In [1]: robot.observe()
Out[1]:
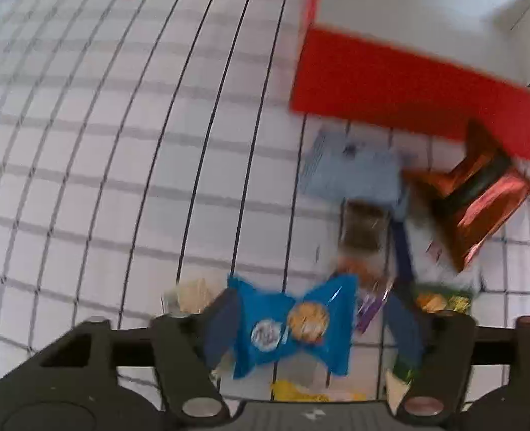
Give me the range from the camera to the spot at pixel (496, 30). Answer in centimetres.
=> 37.1 cm.
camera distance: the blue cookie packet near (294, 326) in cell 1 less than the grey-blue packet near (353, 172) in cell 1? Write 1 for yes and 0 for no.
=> 1
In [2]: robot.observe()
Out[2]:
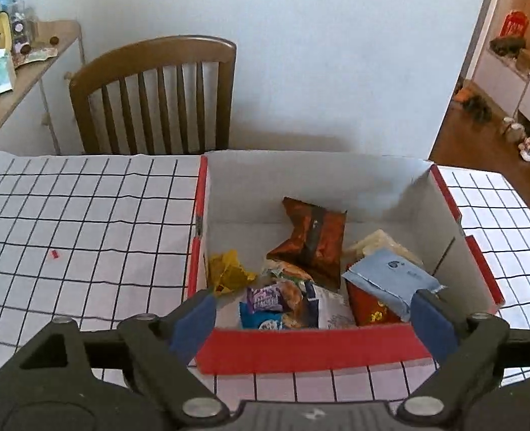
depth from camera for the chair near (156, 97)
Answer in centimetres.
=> 97.3 cm.
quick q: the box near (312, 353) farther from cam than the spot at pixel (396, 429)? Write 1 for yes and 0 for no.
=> 1
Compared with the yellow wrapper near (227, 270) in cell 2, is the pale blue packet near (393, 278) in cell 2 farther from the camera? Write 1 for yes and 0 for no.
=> 0
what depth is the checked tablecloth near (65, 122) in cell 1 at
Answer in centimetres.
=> 29.9 cm.
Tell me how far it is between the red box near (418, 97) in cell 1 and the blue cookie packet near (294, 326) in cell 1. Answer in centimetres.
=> 18.7 cm.
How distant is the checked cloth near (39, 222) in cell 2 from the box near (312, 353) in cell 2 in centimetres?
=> 39.9 cm.
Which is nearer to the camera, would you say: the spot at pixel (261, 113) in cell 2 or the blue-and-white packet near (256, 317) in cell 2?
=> The blue-and-white packet near (256, 317) in cell 2.
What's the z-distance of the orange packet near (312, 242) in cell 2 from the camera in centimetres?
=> 41.4 cm.
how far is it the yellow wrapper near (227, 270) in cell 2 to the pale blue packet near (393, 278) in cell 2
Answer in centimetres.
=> 16.8 cm.
